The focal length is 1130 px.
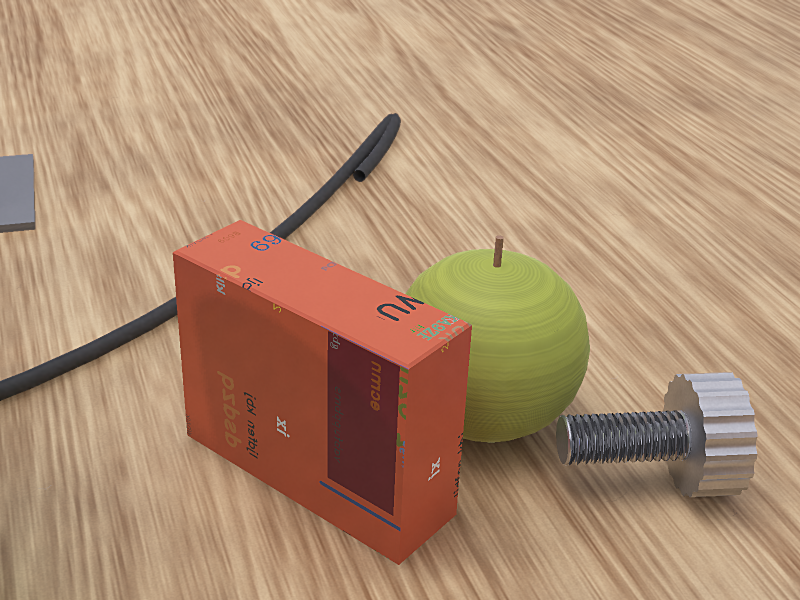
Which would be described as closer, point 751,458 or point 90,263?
point 751,458

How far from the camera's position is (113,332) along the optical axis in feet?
1.347

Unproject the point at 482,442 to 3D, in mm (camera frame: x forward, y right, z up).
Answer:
(375, 27, -47)

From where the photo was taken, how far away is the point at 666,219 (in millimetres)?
517

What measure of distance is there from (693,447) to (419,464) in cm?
8.9

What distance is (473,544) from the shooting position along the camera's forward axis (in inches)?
13.15

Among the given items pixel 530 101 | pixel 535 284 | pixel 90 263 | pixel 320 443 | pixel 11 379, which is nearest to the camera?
pixel 320 443

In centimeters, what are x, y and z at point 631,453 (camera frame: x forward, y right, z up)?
(34.5, 7.1, -4.7)

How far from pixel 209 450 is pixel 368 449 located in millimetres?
76

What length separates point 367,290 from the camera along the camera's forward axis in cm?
31.9

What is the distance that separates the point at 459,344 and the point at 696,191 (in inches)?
10.90

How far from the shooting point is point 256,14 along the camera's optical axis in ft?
2.448

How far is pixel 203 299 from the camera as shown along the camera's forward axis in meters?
0.334

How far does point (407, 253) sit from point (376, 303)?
0.170 meters

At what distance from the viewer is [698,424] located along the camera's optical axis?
1.108 ft

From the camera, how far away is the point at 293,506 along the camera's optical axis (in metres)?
0.345

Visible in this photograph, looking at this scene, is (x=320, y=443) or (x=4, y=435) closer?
(x=320, y=443)

